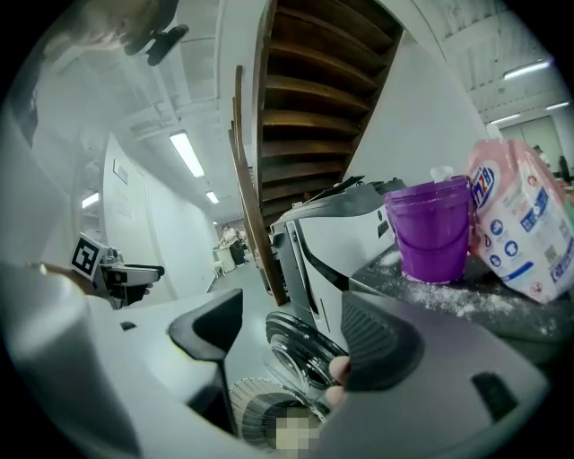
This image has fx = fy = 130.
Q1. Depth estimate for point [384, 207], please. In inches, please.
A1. Approx. 24.0 in

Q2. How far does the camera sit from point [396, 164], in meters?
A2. Approx. 1.111 m

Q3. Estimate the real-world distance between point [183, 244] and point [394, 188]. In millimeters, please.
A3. Approx. 3208 mm

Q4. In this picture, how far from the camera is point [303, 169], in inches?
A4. Approx. 58.6 in

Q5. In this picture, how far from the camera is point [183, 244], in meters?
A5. Approx. 2.167 m

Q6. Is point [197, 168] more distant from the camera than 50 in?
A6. Yes

